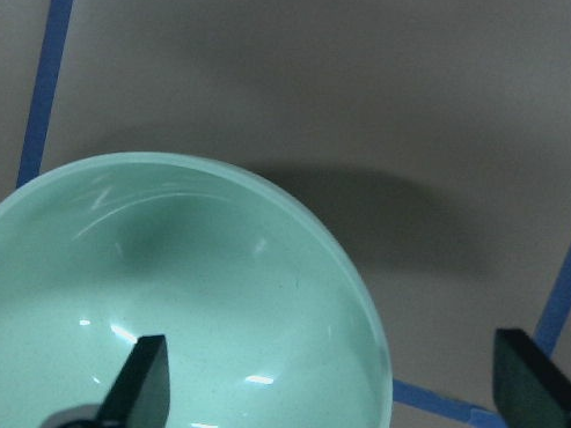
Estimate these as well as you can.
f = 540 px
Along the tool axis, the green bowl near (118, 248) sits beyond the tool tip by 0.06 metres.
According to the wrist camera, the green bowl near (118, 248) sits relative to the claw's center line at 0.01 metres up.
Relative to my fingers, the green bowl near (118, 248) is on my left.
